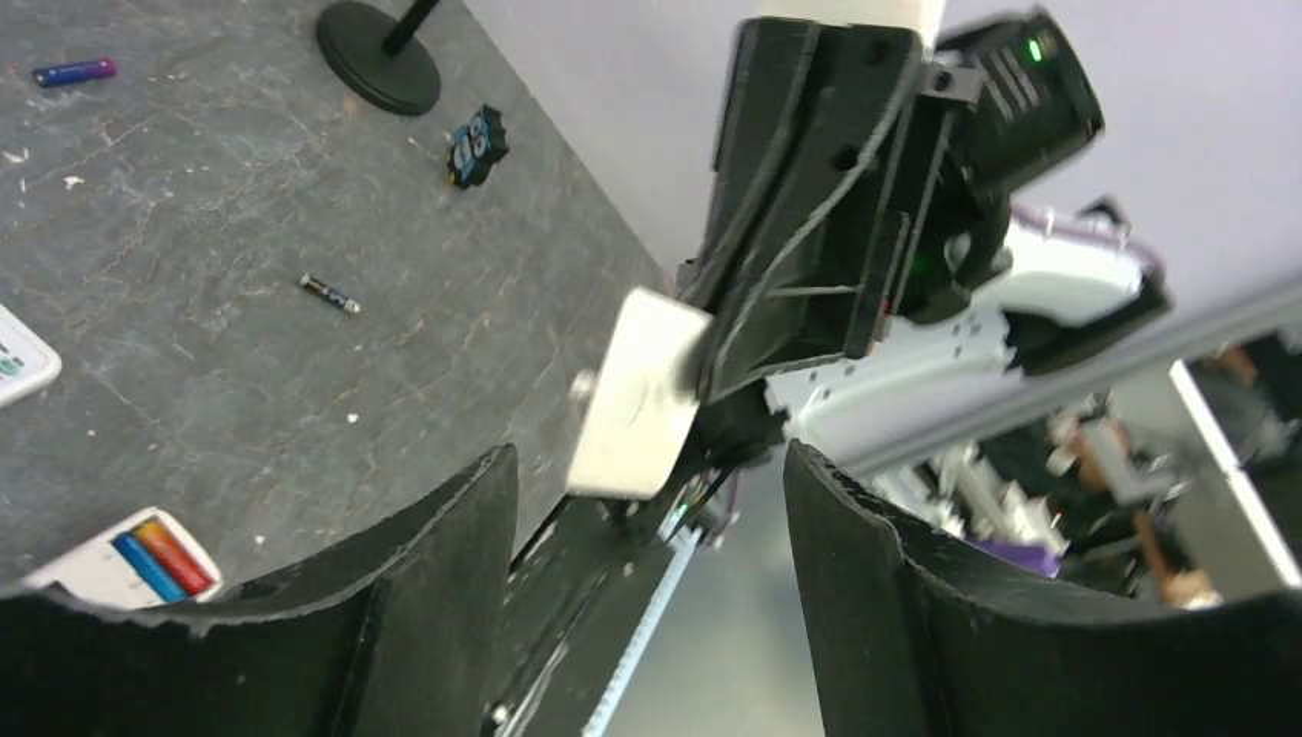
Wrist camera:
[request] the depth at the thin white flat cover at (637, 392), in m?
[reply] I'd estimate 0.157 m.
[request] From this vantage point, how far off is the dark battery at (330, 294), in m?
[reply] The depth is 0.461 m.
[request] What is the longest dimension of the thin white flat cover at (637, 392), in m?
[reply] I'd put the thin white flat cover at (637, 392) at 0.050 m.
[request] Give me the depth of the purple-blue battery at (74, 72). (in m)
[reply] Roughly 0.399 m from the viewpoint.
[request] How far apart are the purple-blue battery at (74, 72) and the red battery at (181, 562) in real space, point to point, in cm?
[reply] Estimated: 30.9 cm.
